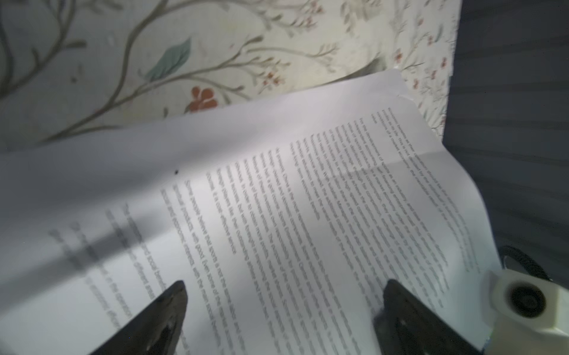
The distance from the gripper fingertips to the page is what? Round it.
About 6 centimetres from the page.
